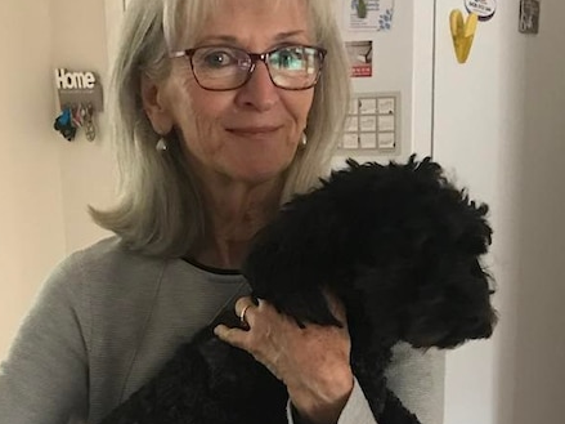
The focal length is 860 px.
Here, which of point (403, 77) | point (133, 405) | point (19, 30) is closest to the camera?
point (133, 405)

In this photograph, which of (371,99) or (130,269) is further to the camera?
(371,99)

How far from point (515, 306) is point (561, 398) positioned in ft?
1.06

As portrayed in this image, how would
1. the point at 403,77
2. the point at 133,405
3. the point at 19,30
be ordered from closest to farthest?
the point at 133,405
the point at 403,77
the point at 19,30

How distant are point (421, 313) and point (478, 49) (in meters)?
0.97

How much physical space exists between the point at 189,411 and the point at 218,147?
28 centimetres

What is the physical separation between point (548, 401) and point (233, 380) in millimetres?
1265

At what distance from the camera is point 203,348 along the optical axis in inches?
34.0

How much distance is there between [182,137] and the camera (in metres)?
0.98

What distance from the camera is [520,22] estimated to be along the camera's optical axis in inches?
67.2

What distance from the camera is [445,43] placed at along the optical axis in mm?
1536

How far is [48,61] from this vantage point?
3.10 meters

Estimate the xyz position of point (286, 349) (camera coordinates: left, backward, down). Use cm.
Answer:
(0, -80, 13)

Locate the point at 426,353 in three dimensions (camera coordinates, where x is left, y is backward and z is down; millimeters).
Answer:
(-160, -939, 157)

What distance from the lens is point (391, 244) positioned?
2.57 feet

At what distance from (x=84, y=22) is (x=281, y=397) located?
95.3 inches

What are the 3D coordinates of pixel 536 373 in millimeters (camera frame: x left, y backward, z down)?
(-563, -1859, 357)

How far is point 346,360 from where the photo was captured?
0.81m

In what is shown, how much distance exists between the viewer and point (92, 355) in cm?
94

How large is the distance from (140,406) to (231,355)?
0.35 feet

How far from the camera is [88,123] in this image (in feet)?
10.0

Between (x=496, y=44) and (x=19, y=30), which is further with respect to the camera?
(x=19, y=30)

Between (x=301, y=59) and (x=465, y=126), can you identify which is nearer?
(x=301, y=59)
